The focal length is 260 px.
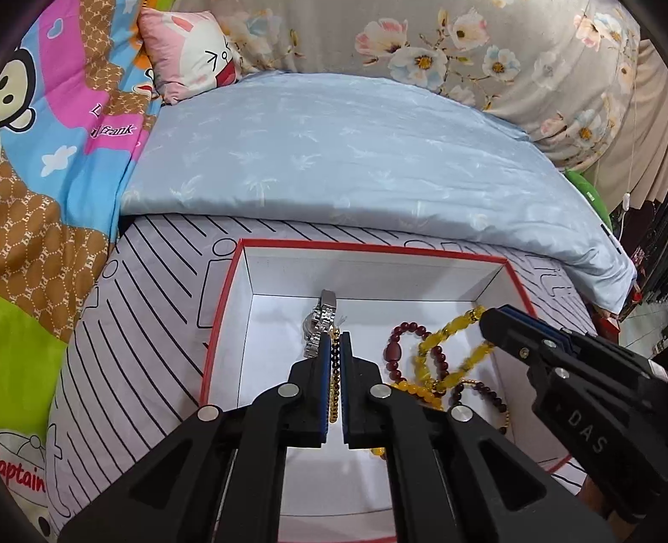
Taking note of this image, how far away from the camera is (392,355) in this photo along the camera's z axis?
0.632 ft

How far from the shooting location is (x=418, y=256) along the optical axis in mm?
192

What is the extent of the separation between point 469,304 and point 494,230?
0.121 meters

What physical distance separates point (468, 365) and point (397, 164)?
282mm

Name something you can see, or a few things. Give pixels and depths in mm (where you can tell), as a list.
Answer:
- striped lilac sheet [143,336]: 172 mm
- thin gold chain bracelet [333,395]
- pale blue quilt [334,158]: 329 mm
- yellow bead bracelet [445,336]
- pink pillow [186,51]
- dark red bead bracelet [398,348]

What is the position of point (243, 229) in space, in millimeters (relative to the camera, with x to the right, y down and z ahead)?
(-97, -45, 265)

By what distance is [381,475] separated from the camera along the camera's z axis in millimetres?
133

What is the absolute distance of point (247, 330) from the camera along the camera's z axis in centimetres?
19.5

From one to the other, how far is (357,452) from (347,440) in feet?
0.357

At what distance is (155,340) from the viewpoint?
0.173 metres

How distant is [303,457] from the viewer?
13.8cm

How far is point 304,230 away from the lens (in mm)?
275

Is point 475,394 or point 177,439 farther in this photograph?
point 475,394

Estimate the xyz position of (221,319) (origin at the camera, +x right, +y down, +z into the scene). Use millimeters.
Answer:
(-64, 27, 136)

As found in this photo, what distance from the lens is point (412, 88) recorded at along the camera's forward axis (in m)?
0.756

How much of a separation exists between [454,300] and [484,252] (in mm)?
107

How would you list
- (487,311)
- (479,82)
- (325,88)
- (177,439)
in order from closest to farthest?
(177,439)
(487,311)
(325,88)
(479,82)

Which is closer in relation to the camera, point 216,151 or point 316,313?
point 316,313
